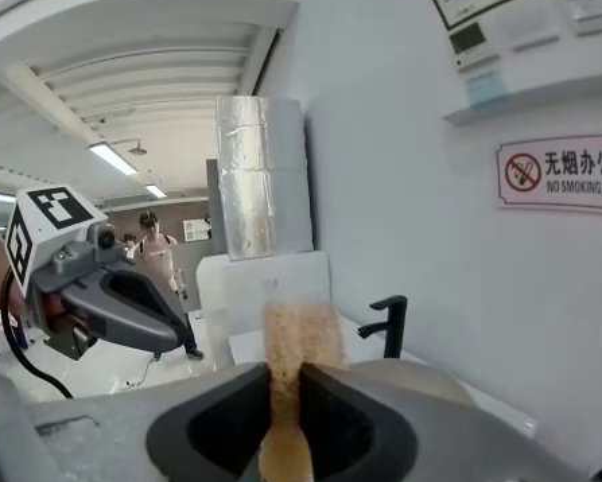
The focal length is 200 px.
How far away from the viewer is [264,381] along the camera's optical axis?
87 millimetres

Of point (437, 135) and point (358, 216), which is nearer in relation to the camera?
point (437, 135)

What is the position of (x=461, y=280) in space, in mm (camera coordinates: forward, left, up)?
(368, -342, -77)

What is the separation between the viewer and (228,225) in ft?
2.499

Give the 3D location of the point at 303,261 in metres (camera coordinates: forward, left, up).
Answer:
(0.814, -0.011, -0.084)

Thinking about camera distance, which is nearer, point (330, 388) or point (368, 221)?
point (330, 388)

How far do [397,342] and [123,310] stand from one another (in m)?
0.514

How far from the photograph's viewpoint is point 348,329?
0.631m

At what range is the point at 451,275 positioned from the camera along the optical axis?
0.389 m

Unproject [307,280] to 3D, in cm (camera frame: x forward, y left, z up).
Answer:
(80.8, -2.8, -16.0)

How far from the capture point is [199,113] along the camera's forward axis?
222.5 centimetres

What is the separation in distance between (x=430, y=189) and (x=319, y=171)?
20.06 inches

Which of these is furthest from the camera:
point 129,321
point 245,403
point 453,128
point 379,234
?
point 379,234

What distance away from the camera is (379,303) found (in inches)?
15.78

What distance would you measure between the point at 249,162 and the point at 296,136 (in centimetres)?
24.9

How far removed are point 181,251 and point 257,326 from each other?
755mm

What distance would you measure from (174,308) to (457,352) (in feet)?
1.772

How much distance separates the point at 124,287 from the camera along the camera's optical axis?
0.522 feet

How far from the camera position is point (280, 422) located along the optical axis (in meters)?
0.087

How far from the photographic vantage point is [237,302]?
27.32 inches

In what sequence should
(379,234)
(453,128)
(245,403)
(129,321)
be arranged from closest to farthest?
1. (245,403)
2. (129,321)
3. (453,128)
4. (379,234)

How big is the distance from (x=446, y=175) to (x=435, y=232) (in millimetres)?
127

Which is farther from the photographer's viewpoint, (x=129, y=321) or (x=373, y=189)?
(x=373, y=189)
